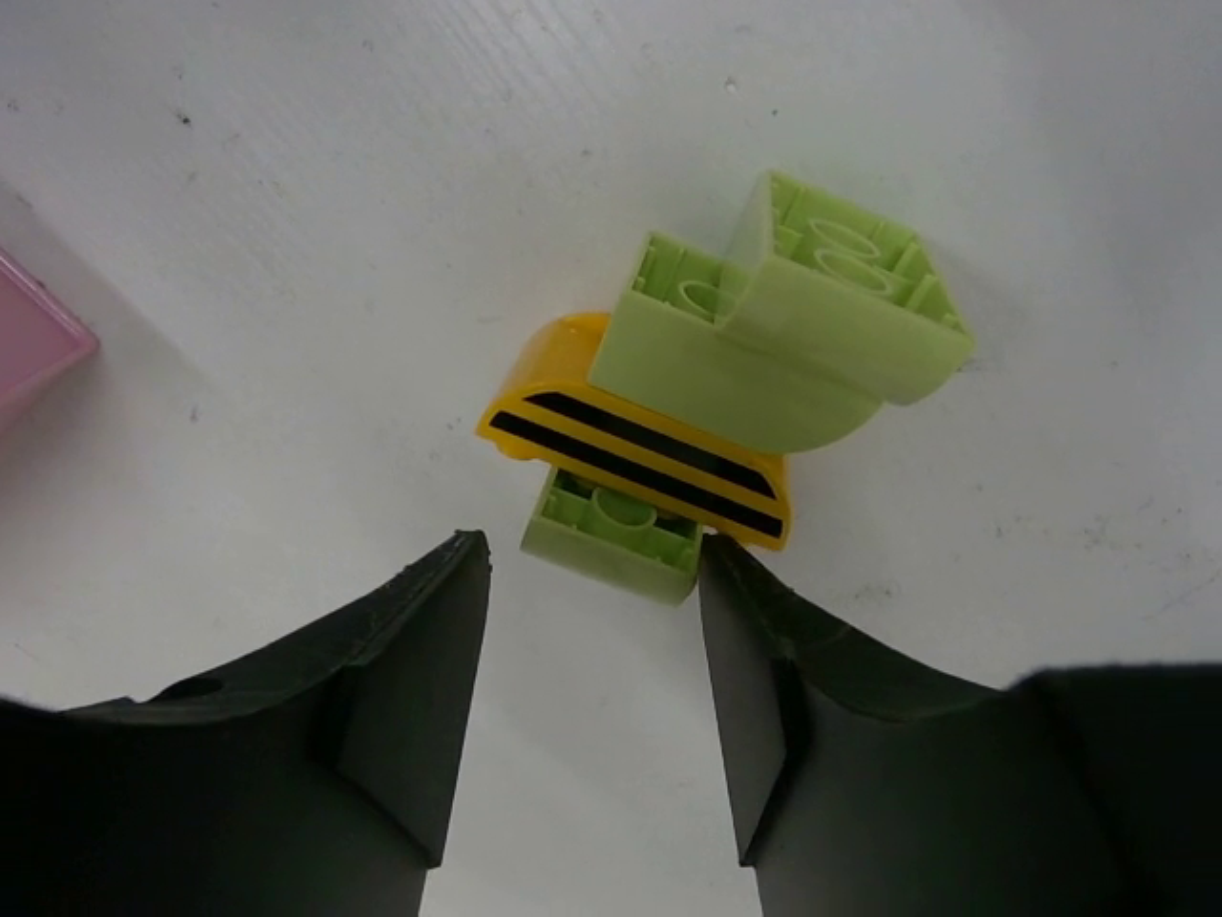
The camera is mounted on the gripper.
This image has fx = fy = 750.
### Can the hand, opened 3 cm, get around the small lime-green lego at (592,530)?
yes

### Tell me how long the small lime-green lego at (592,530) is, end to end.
Around 3.1 cm, longest side.

